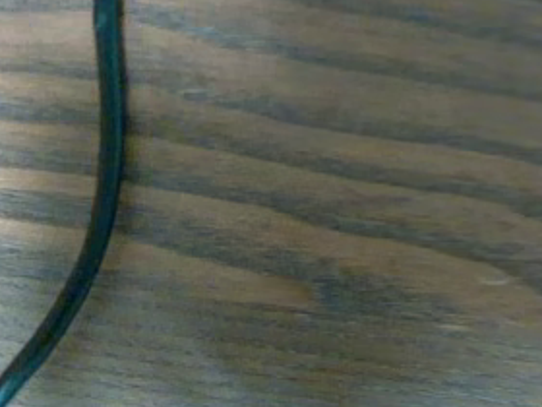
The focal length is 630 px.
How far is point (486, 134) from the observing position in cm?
12.6

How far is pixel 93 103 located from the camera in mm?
134

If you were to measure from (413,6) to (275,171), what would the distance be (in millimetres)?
44

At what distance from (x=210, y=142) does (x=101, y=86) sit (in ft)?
0.08

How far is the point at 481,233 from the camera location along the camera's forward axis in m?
0.12

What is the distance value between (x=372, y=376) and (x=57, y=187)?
0.07m

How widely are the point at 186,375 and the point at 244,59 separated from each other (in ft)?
0.21

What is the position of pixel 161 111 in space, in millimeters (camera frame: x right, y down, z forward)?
(-22, -18, 133)

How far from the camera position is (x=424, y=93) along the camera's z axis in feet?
0.42

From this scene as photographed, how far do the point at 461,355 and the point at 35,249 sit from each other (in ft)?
0.30

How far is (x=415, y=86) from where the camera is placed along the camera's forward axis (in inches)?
5.03

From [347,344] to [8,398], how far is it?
0.07m

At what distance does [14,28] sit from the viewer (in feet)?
0.45

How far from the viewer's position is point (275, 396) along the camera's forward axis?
5.03 inches

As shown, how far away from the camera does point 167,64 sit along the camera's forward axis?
13.3cm

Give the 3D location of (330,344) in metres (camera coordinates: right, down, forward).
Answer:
(0.012, 0.029, 0.127)

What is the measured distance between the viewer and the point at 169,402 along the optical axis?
0.427 feet

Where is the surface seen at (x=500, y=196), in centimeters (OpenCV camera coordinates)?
(4.7, -0.1, 12.5)
